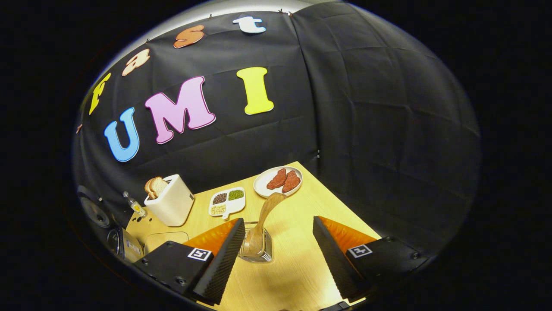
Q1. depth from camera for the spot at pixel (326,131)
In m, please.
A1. 0.848

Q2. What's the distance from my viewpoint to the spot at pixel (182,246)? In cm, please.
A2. 6.1

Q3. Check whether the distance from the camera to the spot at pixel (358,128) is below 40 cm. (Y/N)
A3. N

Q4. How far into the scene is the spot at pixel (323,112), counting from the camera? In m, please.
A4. 0.801

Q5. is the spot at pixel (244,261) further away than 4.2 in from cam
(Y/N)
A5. Y

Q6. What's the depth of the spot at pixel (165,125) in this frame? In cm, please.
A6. 52.3

